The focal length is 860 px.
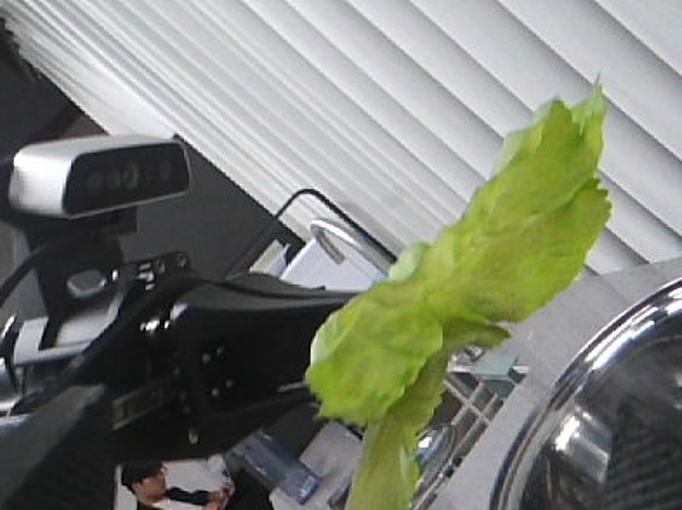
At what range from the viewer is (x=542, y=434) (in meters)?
0.669

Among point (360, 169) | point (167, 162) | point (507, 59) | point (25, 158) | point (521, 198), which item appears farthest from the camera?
point (360, 169)

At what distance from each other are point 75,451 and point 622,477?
0.068 m

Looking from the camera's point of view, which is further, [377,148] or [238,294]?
[377,148]

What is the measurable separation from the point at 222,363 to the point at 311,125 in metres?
1.299

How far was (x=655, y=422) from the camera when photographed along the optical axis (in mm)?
105

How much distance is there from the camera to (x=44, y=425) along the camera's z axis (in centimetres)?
10.3

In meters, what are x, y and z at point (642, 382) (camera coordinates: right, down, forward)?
(0.232, 0.098, 0.655)

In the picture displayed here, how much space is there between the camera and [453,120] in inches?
46.33

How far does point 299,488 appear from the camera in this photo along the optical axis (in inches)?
73.17

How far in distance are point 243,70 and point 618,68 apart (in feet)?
2.818

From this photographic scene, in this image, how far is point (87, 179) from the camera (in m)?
0.319

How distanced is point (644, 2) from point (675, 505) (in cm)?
72.3

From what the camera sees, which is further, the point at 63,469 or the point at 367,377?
the point at 367,377

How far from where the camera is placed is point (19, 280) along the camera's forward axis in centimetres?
33.3

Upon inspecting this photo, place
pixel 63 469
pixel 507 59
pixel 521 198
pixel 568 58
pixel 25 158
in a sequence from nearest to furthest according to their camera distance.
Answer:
pixel 63 469 < pixel 521 198 < pixel 25 158 < pixel 568 58 < pixel 507 59

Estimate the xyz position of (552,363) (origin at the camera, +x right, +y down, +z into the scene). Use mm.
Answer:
(302, 156, 1221)

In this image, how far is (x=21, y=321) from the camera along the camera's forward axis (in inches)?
13.31

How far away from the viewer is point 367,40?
3.807 ft

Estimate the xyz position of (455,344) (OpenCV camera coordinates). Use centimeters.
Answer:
(3.3, 2.6, 24.9)

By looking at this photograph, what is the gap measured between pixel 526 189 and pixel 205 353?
0.414 ft

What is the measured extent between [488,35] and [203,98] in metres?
1.027

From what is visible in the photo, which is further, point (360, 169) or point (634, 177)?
point (360, 169)
